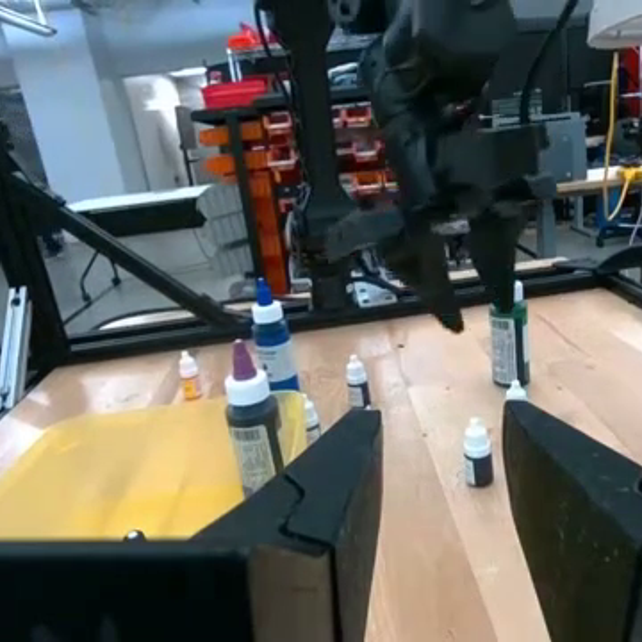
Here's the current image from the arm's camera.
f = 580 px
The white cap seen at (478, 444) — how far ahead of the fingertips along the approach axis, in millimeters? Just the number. 239
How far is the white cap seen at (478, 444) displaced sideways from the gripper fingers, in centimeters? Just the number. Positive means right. 4.9
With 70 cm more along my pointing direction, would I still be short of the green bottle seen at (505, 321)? nope
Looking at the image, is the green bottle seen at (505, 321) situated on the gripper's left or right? right
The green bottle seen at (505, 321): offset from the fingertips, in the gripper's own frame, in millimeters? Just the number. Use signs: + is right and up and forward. 92, -122, 382
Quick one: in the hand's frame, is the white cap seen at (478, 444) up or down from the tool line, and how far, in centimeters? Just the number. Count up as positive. -15.7
